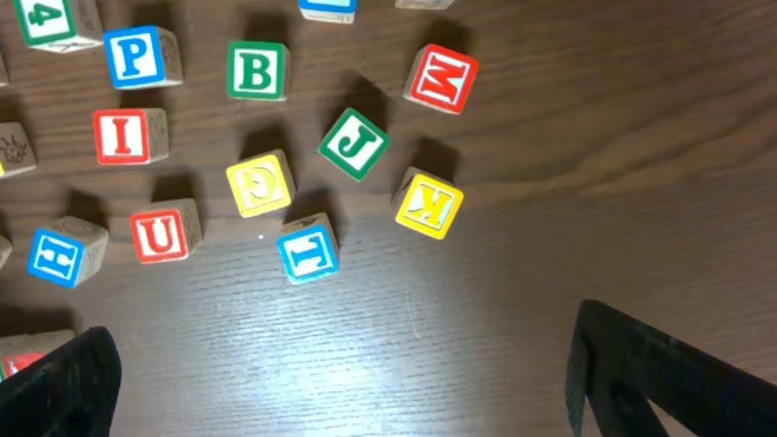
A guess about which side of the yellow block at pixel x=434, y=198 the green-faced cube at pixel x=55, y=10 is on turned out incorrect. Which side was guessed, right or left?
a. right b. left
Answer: a
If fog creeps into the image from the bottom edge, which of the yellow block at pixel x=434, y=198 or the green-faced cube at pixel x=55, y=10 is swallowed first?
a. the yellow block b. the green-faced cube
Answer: a
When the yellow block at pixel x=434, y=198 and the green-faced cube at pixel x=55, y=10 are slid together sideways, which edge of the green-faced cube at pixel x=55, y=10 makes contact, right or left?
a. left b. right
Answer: b
